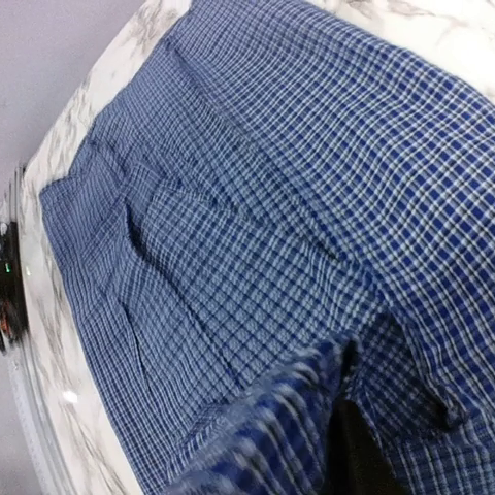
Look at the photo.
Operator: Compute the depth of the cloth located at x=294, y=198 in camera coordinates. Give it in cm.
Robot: Approximately 18.7 cm
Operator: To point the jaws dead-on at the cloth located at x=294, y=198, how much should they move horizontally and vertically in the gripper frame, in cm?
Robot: 0.3 cm to the right, 2.8 cm up
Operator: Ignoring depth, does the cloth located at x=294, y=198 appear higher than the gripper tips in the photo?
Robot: Yes
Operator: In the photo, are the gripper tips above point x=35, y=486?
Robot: Yes
